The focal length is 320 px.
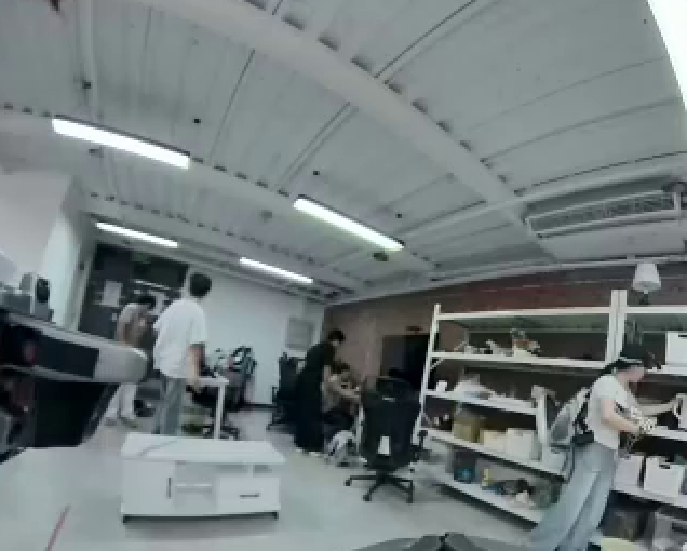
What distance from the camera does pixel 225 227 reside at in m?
5.29

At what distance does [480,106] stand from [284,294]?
558.3cm

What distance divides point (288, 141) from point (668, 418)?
3687mm

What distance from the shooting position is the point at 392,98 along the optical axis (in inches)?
84.39

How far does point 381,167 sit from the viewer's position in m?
2.98

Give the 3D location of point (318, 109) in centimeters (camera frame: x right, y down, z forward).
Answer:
(-22.0, -122.5, 251.7)

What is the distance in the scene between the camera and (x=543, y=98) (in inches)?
68.20

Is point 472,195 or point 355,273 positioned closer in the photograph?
point 472,195

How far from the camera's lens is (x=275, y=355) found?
6607 mm

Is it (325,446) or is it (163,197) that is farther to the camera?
(163,197)

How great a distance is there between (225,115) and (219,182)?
3.383ft

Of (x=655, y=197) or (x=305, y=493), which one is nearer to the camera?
(x=655, y=197)

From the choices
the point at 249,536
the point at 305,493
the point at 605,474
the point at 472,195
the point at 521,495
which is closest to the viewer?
the point at 605,474

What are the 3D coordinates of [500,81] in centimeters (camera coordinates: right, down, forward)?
(81.7, -120.3, 177.2)

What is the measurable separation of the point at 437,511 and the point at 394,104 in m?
3.04

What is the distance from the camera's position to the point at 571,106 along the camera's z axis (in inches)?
66.00

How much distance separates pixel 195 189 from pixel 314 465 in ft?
11.57

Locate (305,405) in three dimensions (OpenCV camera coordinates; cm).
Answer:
(-48.8, 144.7, 364.3)

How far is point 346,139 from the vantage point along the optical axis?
275.6 cm

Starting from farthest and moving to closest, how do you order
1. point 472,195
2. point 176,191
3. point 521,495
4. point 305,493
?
point 176,191, point 472,195, point 305,493, point 521,495

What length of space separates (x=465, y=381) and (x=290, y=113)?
2722 mm

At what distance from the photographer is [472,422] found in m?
2.51

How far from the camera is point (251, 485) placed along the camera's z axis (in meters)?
1.80
